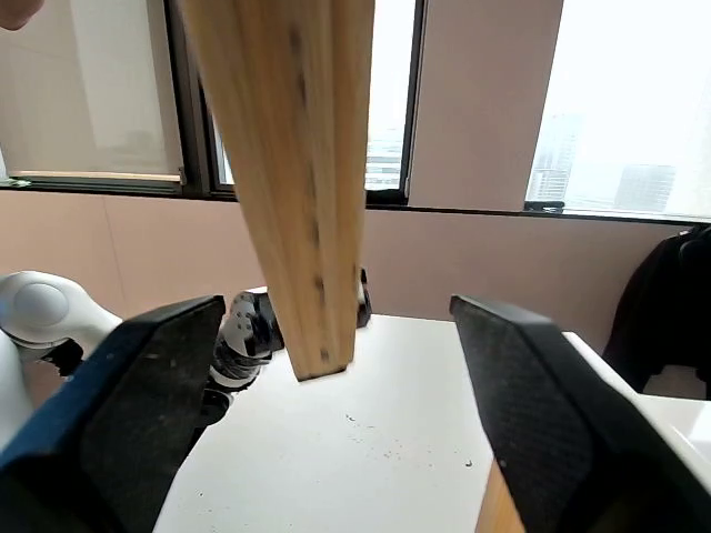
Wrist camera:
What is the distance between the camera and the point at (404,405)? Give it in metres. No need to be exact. Close to 0.61 m.
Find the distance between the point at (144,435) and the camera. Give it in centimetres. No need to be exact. Maybe 7 cm.
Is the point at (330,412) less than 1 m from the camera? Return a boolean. True
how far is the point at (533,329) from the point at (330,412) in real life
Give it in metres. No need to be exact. About 0.56 m apart.
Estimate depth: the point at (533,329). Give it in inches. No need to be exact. It's roughly 3 in from the lens.
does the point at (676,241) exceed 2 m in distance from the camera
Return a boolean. False
